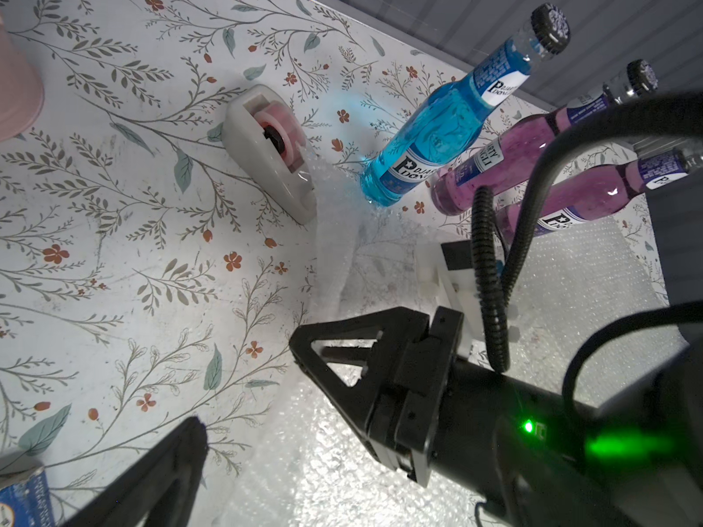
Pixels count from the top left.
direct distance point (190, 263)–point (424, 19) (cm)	47
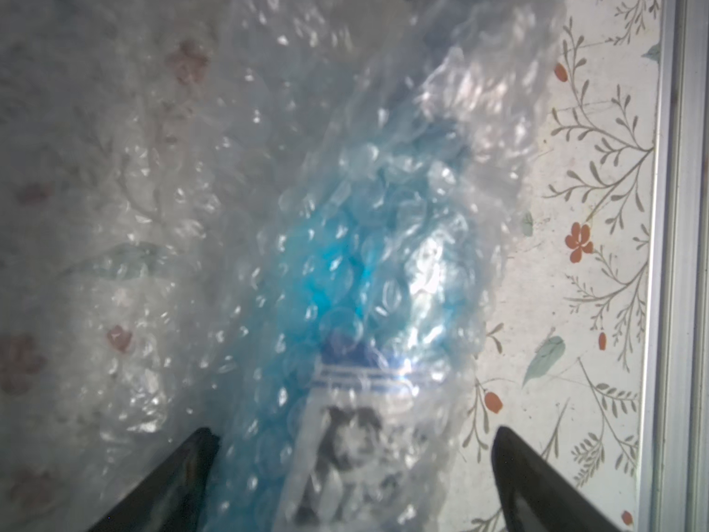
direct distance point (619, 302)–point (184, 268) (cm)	21
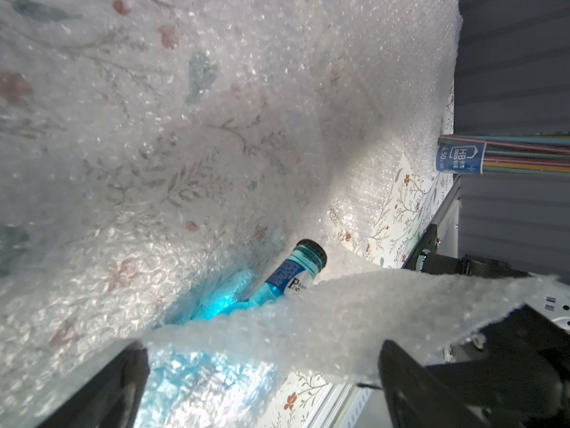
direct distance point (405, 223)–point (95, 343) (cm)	44
